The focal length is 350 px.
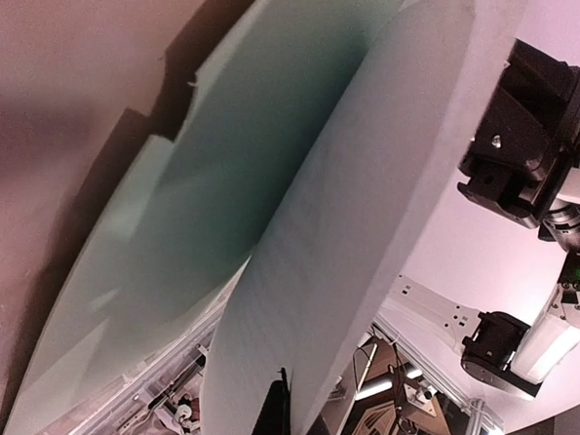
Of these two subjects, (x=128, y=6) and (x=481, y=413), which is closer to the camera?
(x=128, y=6)

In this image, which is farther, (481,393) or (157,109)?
(481,393)

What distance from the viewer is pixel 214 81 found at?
7.0 centimetres

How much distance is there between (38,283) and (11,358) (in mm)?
37

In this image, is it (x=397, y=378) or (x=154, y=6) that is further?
(x=397, y=378)

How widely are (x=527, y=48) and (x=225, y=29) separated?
0.169 m

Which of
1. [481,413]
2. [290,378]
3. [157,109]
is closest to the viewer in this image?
[157,109]

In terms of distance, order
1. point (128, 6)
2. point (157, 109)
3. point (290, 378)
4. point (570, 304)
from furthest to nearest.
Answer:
point (570, 304) → point (290, 378) → point (157, 109) → point (128, 6)

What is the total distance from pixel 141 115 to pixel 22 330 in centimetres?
6.9

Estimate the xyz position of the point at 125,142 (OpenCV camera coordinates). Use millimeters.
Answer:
(-32, -15, 62)

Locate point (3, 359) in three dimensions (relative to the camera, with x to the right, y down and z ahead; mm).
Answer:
(-84, 41, 70)

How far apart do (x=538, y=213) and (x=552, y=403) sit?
3.269 ft

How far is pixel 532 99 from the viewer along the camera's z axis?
14.6 cm

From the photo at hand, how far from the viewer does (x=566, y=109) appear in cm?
13.0

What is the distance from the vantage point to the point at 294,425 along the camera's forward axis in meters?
0.068

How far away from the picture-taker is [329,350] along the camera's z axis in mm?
72

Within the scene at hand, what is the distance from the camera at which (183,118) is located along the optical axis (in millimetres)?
72

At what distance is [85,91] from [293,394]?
0.269ft

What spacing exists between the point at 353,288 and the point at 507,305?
784 mm

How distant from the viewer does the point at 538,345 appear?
0.321m

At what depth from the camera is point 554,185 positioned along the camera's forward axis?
5.75 inches

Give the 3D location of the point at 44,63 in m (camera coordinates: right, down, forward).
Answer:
(-0.032, -0.020, 0.034)

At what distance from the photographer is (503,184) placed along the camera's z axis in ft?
0.529
